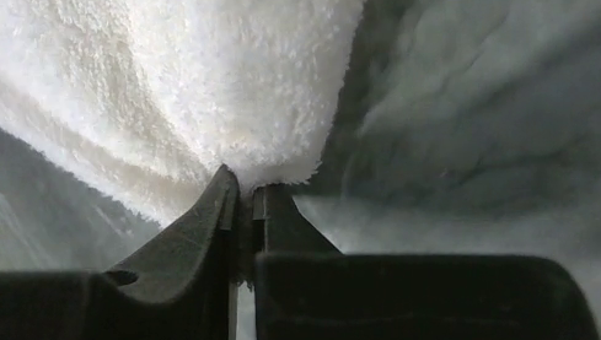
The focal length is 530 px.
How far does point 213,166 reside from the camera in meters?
0.15

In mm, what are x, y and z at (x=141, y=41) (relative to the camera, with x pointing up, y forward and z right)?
(34, 136, -42)

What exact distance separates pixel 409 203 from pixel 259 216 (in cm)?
4.0

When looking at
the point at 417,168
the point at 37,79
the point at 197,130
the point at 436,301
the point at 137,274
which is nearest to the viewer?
the point at 436,301

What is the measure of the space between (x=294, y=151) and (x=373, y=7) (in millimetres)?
43

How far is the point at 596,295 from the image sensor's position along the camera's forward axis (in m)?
0.12

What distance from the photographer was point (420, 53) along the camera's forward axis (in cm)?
10.0

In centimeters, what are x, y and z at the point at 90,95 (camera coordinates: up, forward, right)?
(2.3, 15.8, -6.4)

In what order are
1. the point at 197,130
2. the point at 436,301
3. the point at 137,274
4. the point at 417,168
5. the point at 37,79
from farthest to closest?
1. the point at 37,79
2. the point at 197,130
3. the point at 417,168
4. the point at 137,274
5. the point at 436,301

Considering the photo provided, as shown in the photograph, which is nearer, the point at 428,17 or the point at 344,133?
the point at 428,17

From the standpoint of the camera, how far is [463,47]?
0.09 m

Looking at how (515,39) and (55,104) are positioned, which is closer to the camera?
(515,39)

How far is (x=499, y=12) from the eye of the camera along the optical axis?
0.285ft

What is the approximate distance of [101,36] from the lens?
143mm

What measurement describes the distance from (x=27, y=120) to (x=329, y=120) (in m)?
0.12

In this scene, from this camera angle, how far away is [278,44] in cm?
11.2

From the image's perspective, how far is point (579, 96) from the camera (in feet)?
0.29

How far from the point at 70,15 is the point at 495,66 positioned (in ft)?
0.38

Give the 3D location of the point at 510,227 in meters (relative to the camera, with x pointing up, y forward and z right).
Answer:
(-0.012, 0.117, 0.044)

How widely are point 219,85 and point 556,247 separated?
8.1 centimetres

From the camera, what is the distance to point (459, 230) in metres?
0.12

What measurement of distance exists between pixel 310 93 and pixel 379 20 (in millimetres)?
24

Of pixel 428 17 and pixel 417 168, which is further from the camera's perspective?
pixel 417 168
